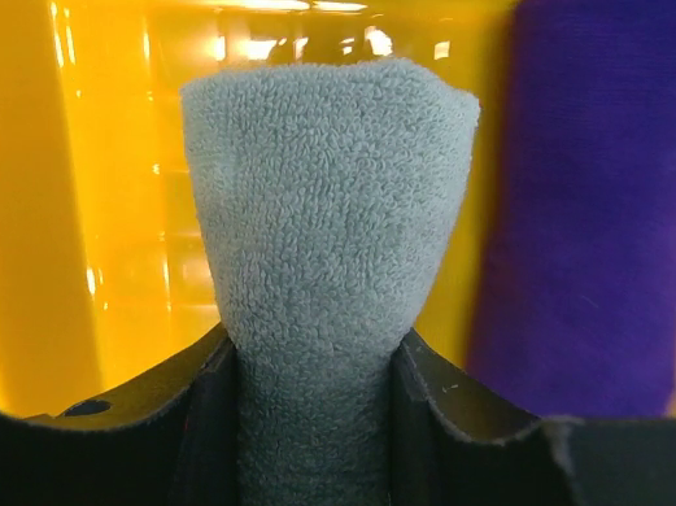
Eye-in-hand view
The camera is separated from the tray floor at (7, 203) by 15.3 cm.
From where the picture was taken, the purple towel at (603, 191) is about 15.2 cm away.
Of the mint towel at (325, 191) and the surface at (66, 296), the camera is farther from the surface at (66, 296).
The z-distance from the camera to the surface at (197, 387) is 8.5 cm.
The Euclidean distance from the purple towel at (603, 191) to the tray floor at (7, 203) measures 18.0 cm.
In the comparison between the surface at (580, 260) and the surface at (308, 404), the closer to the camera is the surface at (308, 404).
